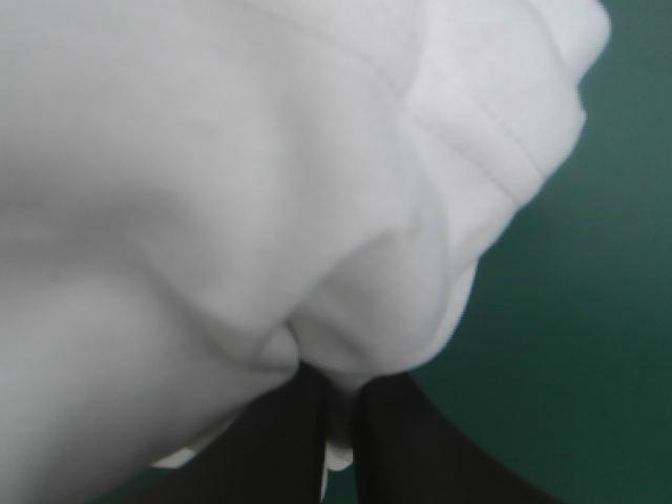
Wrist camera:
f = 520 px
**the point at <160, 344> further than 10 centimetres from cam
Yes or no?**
no

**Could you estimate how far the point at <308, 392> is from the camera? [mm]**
89 millimetres

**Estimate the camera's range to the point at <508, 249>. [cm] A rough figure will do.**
13 centimetres

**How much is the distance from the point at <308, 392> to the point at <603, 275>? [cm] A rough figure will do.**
8 centimetres

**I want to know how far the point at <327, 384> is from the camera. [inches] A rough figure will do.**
4 inches

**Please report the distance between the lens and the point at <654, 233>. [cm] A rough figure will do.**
13 centimetres

